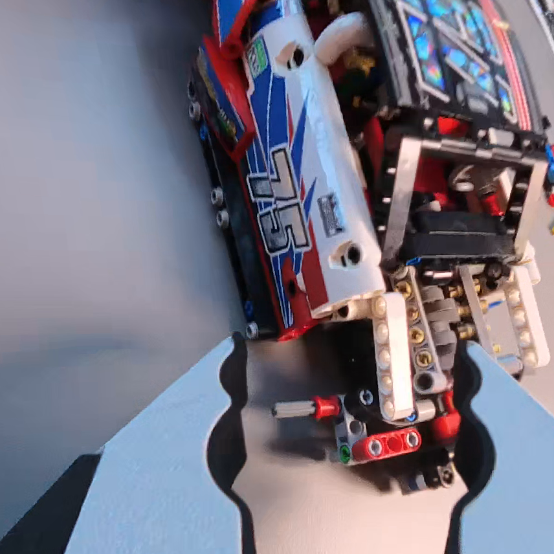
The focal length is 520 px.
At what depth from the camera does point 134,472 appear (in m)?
0.088

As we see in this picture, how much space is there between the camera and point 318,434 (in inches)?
6.94

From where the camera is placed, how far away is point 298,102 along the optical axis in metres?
0.169

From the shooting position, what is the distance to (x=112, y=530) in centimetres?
7.6
